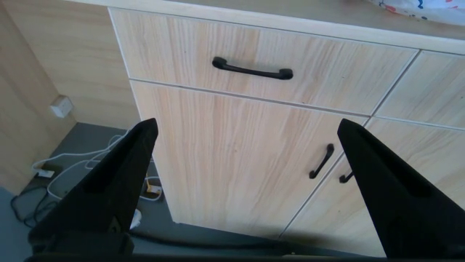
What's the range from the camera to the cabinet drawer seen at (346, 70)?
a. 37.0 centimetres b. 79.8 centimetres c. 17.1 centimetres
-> a.
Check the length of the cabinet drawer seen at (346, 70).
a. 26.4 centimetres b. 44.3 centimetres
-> b.
